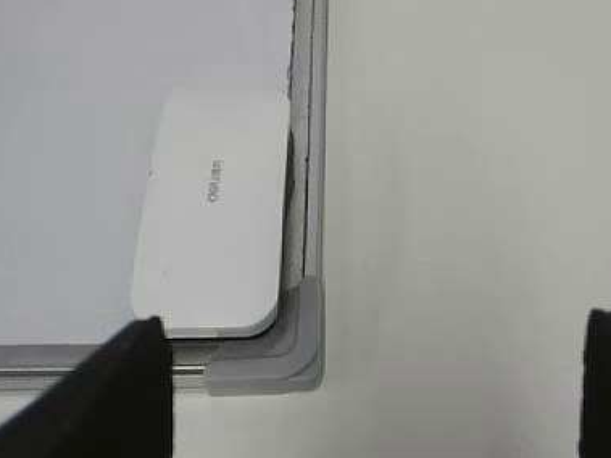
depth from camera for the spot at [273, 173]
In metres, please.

0.356 metres

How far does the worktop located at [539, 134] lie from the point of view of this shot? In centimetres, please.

40.5 centimetres

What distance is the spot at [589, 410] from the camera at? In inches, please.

4.4 inches

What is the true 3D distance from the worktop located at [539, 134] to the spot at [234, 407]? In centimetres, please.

20.7 centimetres

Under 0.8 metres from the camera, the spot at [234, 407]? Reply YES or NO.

YES

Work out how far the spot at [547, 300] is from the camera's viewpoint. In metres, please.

0.351 metres

